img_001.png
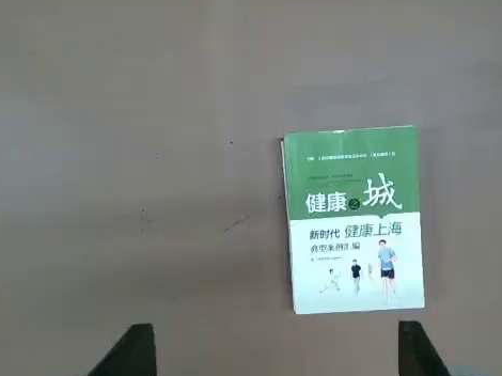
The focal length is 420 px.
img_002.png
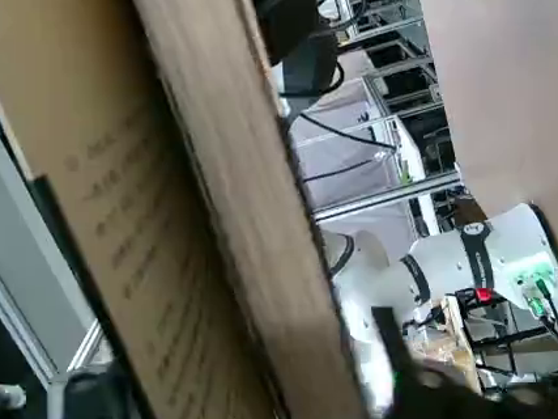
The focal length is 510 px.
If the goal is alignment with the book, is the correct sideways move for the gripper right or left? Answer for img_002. left
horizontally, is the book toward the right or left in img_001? right
